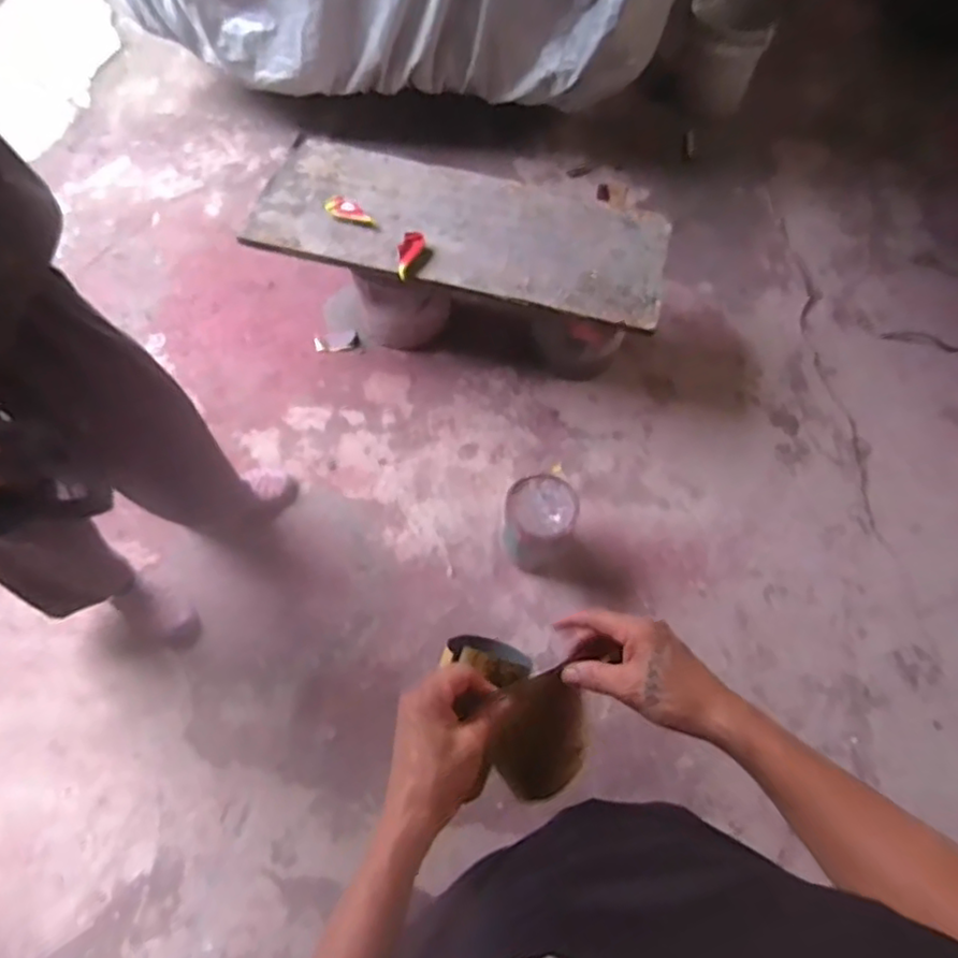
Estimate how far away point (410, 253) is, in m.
1.657
